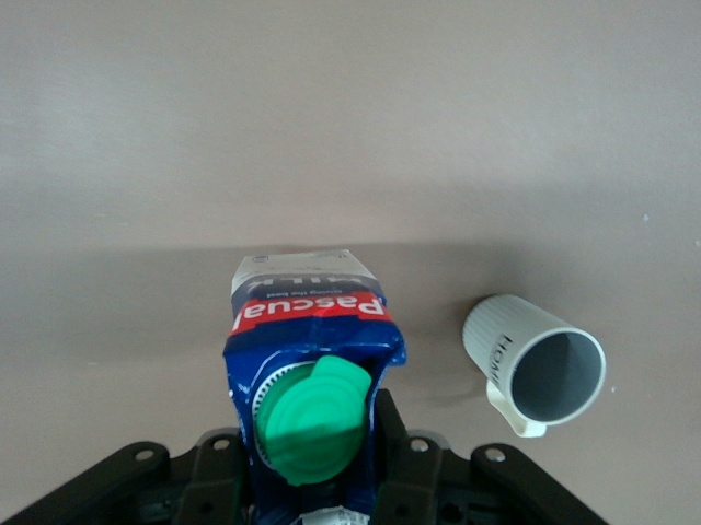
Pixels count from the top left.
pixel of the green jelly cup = no green jelly cup in view
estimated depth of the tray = tray not found
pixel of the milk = (311, 324)
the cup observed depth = 15.4 inches
